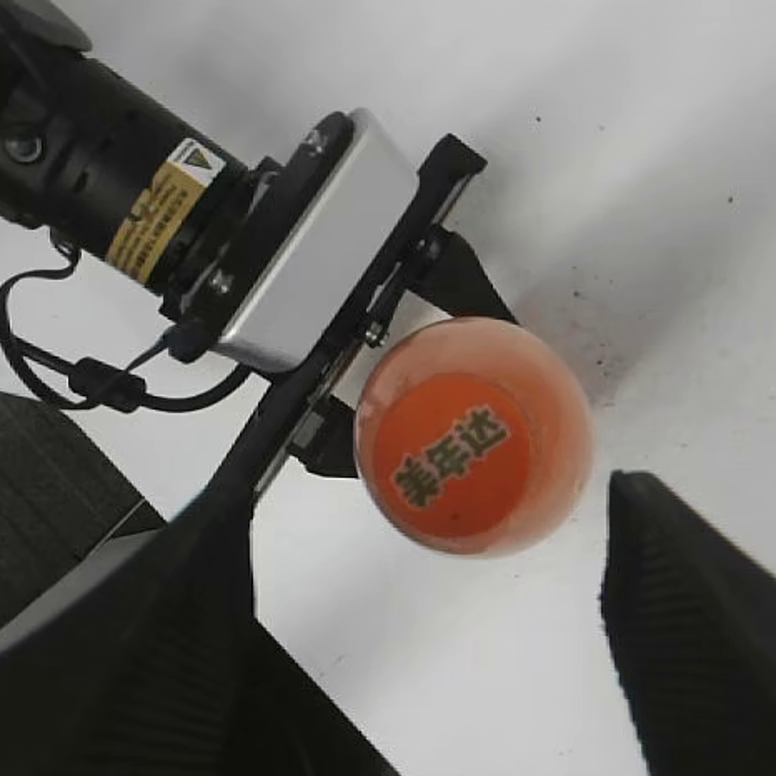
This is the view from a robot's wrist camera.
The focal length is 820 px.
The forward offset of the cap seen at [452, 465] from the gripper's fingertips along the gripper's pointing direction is 2.7 cm.
